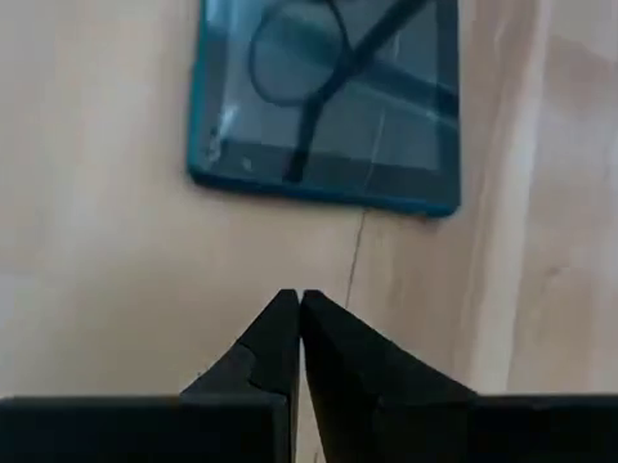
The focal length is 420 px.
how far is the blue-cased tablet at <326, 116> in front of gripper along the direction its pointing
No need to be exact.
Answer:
7 centimeters
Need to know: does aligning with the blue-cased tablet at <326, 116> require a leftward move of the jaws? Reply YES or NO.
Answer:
NO
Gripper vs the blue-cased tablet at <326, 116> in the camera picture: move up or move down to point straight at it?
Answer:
up
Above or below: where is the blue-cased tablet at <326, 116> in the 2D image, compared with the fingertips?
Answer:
above
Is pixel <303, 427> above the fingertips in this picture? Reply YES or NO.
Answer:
NO
